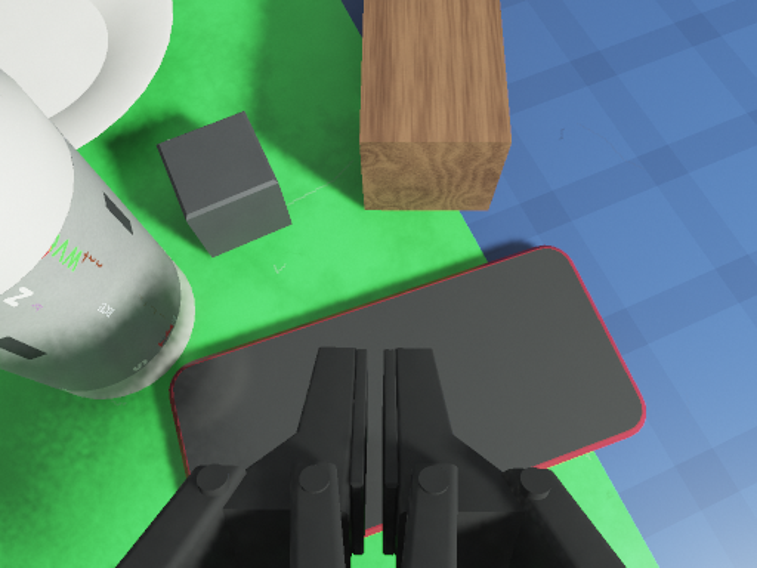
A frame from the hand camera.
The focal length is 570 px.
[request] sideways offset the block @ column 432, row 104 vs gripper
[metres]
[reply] Right 0.017 m
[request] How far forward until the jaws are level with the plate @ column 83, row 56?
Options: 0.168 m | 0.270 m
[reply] 0.168 m
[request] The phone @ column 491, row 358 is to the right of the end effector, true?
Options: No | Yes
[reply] Yes
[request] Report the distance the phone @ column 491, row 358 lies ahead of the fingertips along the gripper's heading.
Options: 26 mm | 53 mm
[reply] 53 mm
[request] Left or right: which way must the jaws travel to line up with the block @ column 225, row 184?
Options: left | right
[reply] left
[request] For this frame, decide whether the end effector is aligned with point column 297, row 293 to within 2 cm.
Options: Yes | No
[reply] No
